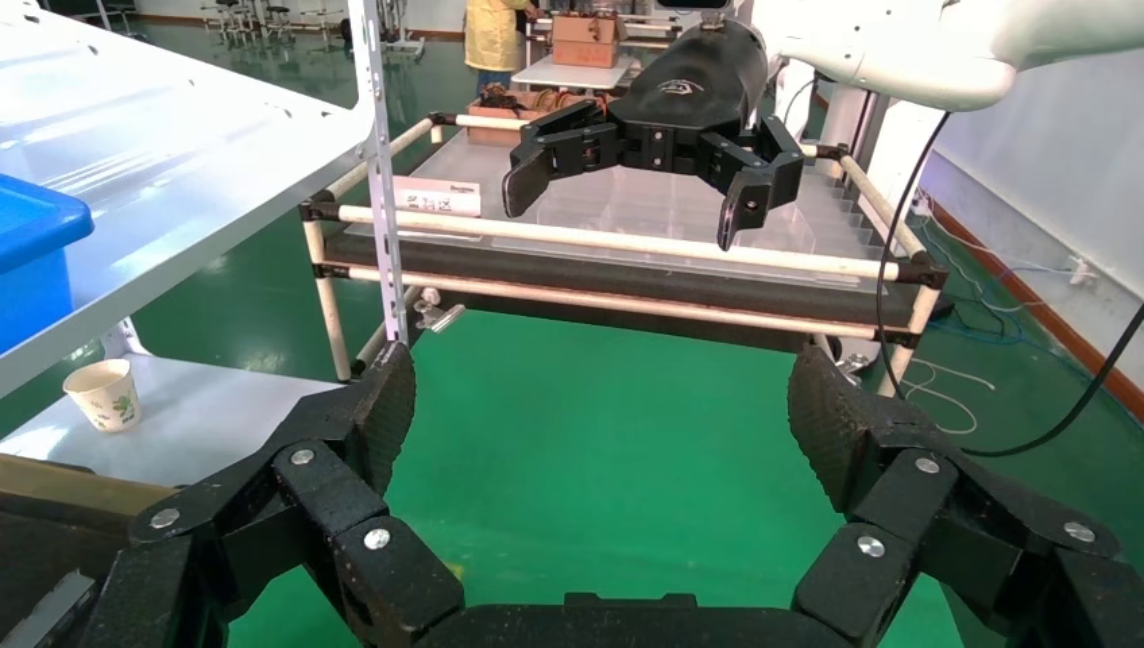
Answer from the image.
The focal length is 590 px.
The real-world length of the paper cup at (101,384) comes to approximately 9.5 cm.
